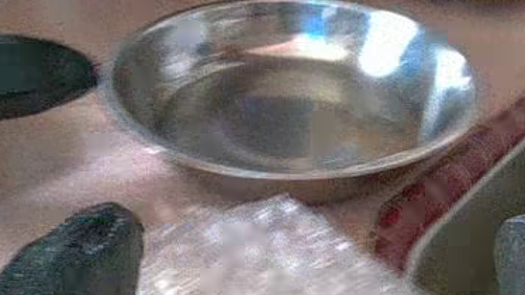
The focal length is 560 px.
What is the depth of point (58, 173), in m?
0.237
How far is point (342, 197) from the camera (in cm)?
21.9
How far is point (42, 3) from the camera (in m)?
0.371
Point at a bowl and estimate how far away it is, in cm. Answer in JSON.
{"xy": [289, 83], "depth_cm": 27.9}
